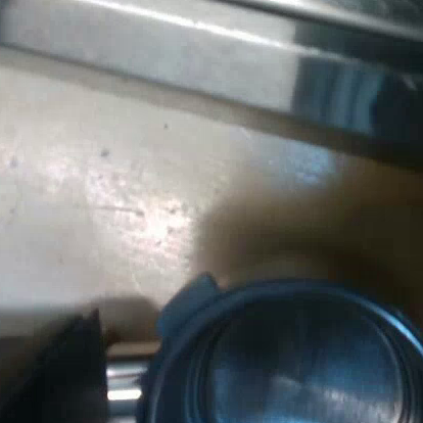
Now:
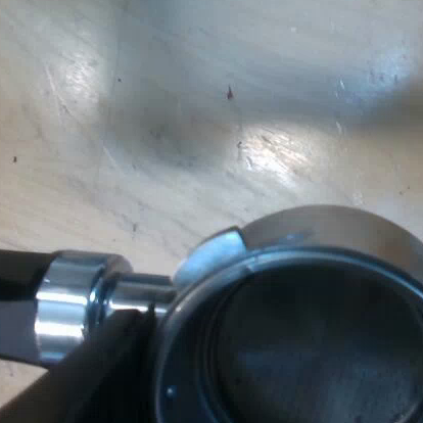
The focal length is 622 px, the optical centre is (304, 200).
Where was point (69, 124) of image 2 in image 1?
out of view
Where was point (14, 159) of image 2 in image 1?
out of view
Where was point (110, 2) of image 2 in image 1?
out of view
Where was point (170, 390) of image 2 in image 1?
on the gripper
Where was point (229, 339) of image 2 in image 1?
moved
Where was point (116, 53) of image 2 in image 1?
out of view
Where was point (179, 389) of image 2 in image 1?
on the gripper
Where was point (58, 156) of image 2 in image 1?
out of view
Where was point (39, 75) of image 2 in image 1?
out of view
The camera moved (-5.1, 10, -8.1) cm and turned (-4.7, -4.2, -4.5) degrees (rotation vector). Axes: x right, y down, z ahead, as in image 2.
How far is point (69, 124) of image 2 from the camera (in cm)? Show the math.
Same point in image 1: out of view, so can't triangulate
Estimated depth ~ 29.2 cm
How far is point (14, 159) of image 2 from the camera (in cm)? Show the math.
Same point in image 1: out of view, so can't triangulate
Estimated depth ~ 30.6 cm
